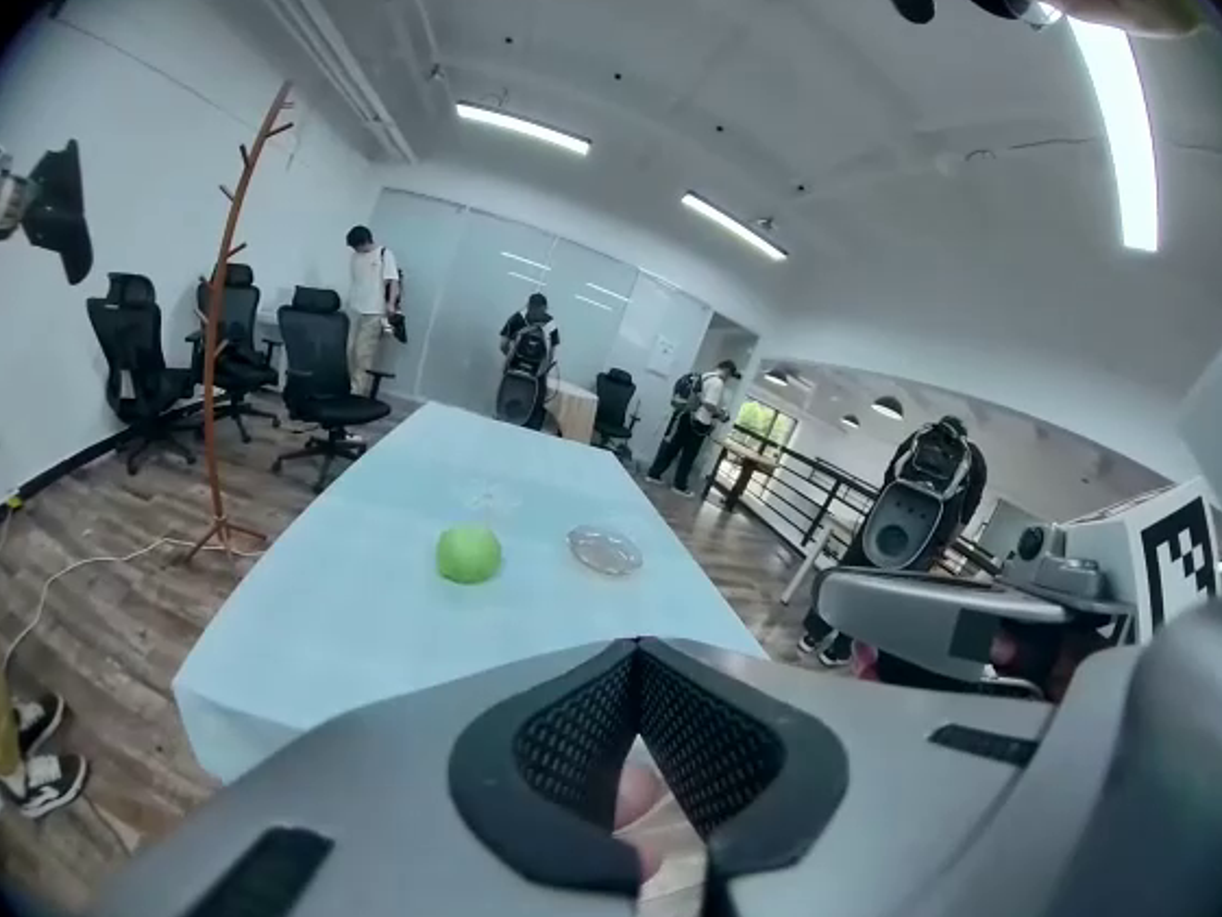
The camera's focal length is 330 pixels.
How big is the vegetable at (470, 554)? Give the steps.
Real span ~ 9.7 cm
Edge pixels: (436, 554), (502, 554)
Span in pixels = 502 - 436 = 66 px
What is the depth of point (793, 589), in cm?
224.1
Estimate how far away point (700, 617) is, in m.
0.572
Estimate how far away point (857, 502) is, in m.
3.193
